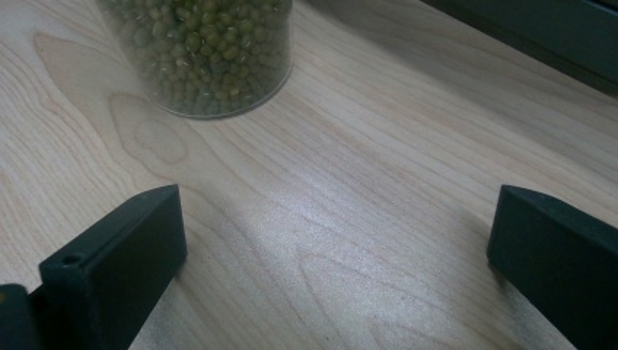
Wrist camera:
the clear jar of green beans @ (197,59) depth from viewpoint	9 cm
